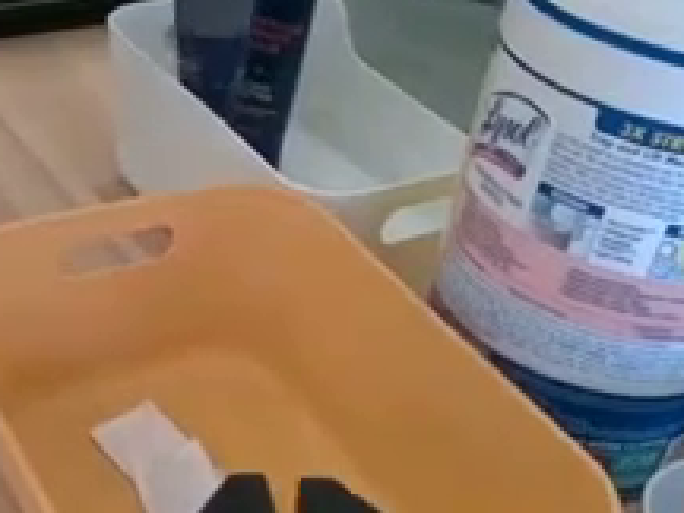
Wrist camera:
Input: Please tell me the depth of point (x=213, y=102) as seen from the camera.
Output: approximately 52.4 centimetres
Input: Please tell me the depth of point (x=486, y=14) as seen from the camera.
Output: approximately 320.8 centimetres
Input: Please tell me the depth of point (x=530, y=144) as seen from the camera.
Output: approximately 32.0 centimetres
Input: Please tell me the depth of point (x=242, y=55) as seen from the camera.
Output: approximately 51.1 centimetres
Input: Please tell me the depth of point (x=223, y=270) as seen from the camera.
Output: approximately 40.3 centimetres
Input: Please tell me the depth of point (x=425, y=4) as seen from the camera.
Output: approximately 321.2 centimetres
